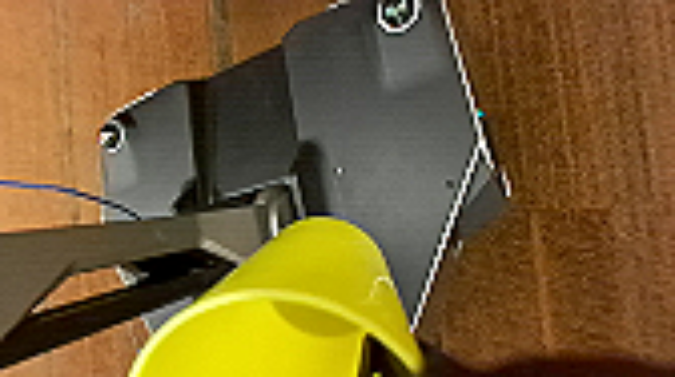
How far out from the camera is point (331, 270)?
0.128 m

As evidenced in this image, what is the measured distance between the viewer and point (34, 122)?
121.0 centimetres

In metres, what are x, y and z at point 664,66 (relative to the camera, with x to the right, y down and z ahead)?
(0.536, -0.200, 0.591)

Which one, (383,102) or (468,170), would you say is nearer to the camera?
(468,170)

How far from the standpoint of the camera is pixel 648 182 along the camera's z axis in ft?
1.964

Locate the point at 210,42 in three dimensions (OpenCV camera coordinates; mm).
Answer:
(-322, -376, 929)

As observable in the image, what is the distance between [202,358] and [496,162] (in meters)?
0.382

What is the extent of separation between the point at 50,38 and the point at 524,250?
150.1 centimetres

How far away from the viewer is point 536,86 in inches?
25.78

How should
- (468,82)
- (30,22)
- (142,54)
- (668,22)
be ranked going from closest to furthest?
(468,82), (668,22), (142,54), (30,22)

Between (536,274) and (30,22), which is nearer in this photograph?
(536,274)

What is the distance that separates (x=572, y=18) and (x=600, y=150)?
23.8 cm

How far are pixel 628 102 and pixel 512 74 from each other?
0.189m

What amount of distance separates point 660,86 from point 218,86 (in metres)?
0.730

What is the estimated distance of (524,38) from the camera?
2.168ft

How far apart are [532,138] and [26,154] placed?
4.979 ft

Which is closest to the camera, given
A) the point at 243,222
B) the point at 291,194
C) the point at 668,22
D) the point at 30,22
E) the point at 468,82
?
the point at 243,222

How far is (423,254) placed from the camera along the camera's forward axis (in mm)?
415

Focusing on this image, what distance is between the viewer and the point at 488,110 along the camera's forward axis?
0.681 metres

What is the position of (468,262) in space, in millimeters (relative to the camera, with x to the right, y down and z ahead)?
(252, 143, 698)

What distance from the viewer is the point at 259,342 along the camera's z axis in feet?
0.465

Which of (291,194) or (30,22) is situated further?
(30,22)

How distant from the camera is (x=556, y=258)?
0.646 meters
